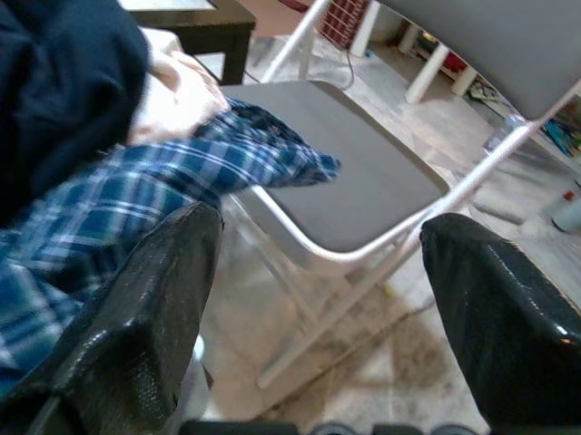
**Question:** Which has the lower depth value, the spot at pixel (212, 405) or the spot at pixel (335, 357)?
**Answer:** the spot at pixel (212, 405)

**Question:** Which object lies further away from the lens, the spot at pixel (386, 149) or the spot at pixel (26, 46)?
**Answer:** the spot at pixel (386, 149)

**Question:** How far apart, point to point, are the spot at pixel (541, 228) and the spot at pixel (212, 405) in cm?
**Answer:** 123.2 cm

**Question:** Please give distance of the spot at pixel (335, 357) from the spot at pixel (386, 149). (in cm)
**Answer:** 46.9 cm

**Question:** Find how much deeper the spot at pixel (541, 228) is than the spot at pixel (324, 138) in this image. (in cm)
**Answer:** 67.5 cm

